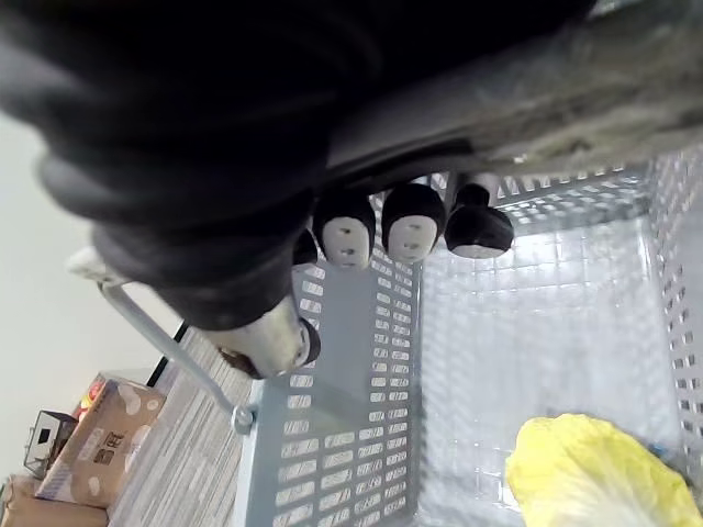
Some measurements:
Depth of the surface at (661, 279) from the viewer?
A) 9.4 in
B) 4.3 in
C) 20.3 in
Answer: A
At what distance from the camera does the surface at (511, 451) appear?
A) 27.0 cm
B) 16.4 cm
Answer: A
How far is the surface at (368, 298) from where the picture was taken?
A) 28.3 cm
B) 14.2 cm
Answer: A
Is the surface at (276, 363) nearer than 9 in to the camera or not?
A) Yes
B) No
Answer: A
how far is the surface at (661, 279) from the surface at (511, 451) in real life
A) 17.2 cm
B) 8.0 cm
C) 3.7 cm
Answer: A
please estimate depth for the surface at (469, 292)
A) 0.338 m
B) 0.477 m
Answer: A
